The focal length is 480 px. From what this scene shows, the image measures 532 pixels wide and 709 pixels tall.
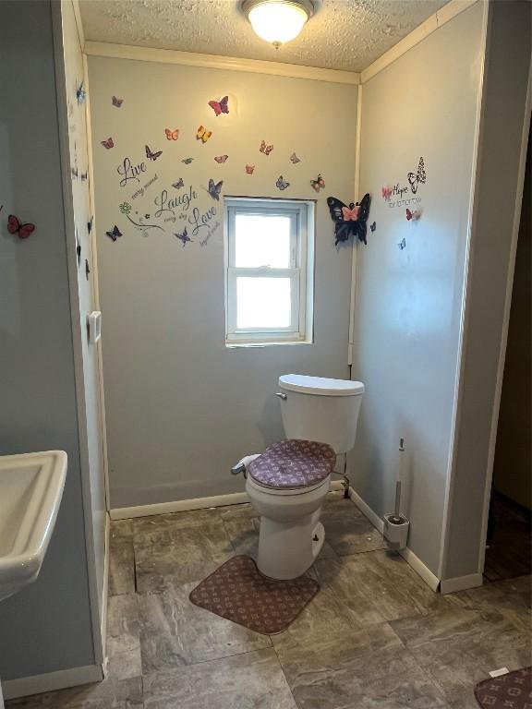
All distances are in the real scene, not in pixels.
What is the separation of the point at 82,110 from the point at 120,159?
0.27 meters

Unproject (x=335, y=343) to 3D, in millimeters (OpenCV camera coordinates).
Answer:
(401, -61, 2734)

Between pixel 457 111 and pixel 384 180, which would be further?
pixel 384 180

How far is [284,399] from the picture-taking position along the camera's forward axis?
2.43 meters

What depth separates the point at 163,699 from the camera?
4.95 ft

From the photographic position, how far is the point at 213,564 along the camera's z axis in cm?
219

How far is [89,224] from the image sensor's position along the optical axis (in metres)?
2.09

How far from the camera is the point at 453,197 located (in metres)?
1.85

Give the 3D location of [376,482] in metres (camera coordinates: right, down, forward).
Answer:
(0.58, 0.68, 2.52)

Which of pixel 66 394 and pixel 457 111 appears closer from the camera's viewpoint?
pixel 66 394

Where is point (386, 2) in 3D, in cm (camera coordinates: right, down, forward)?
(46, -133, 179)

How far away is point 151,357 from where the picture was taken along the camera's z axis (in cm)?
245

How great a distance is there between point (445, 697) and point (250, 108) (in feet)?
8.43

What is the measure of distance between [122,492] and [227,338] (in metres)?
1.00

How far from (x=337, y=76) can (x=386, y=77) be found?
302mm

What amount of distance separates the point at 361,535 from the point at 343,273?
1.41 m

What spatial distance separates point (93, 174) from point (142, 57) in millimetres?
581

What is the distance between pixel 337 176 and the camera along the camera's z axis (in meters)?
2.56

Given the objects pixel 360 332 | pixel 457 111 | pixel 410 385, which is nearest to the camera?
pixel 457 111

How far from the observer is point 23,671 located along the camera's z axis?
1.53m

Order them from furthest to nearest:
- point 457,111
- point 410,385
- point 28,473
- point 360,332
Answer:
1. point 360,332
2. point 410,385
3. point 457,111
4. point 28,473

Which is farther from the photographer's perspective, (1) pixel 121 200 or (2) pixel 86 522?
(1) pixel 121 200

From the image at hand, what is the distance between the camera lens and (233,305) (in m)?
2.66
